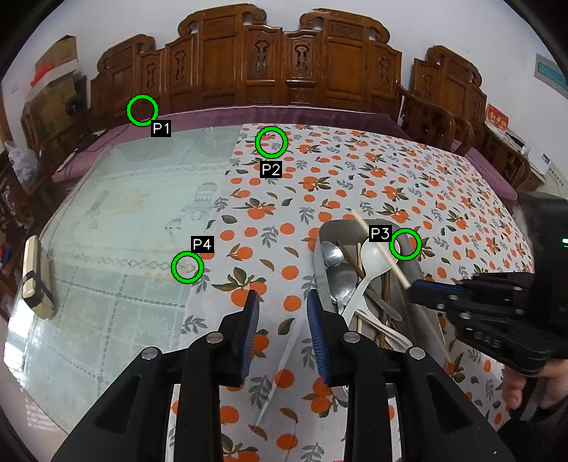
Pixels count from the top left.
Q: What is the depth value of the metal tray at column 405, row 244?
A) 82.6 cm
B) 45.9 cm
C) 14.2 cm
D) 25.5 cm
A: D
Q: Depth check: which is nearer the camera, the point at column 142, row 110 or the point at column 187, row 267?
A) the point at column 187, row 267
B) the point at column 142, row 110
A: A
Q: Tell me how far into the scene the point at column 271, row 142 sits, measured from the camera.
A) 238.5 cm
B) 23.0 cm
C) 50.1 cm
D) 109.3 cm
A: C
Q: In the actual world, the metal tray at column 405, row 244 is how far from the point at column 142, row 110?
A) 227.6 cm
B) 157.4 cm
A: B
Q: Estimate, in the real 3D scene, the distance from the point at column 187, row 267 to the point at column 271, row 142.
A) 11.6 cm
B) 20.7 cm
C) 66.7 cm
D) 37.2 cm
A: D
